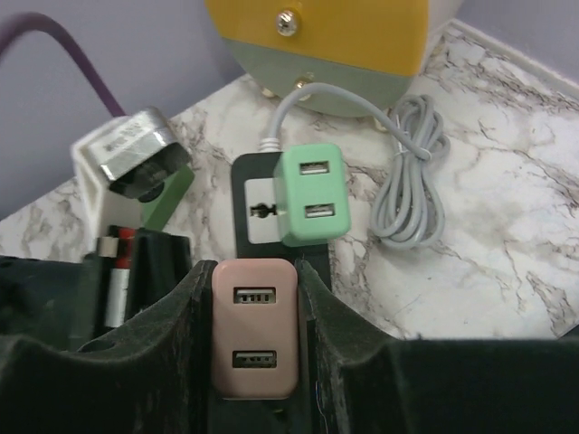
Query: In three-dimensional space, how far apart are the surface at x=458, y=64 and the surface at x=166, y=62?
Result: 36.0 cm
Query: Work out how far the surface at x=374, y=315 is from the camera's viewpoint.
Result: 33.6 cm
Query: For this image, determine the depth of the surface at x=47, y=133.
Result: 48.9 cm
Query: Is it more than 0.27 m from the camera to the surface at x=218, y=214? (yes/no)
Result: Yes
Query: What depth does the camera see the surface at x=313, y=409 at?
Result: 9.9 cm
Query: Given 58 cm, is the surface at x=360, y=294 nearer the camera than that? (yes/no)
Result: Yes
